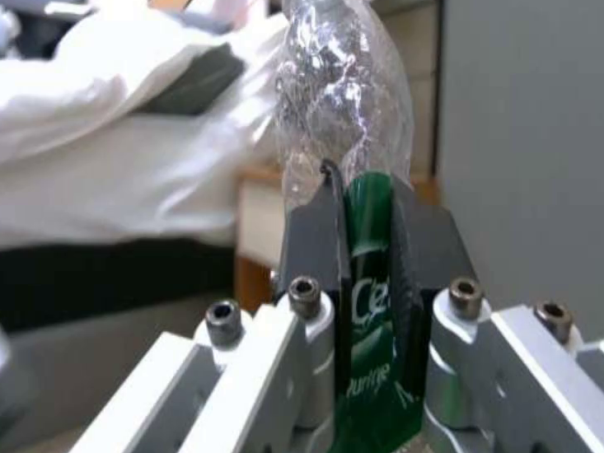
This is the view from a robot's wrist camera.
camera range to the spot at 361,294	12 centimetres
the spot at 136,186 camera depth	95 centimetres
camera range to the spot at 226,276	113 centimetres
